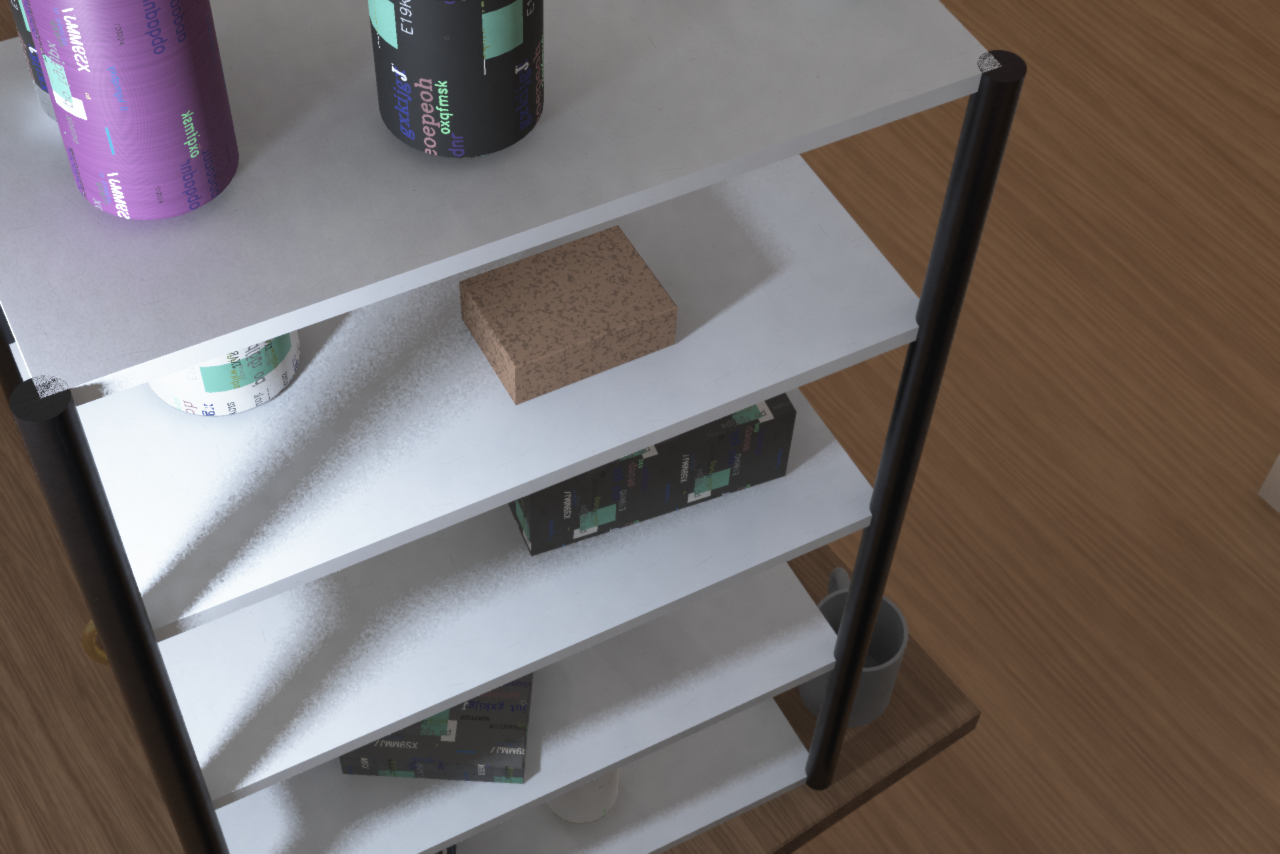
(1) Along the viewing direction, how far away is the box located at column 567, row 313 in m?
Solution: 0.84 metres
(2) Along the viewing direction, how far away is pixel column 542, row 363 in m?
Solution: 0.82 metres
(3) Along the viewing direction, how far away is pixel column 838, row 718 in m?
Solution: 1.19 metres
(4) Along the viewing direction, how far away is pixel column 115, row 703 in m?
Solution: 1.29 metres
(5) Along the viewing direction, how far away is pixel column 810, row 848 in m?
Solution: 2.12 metres
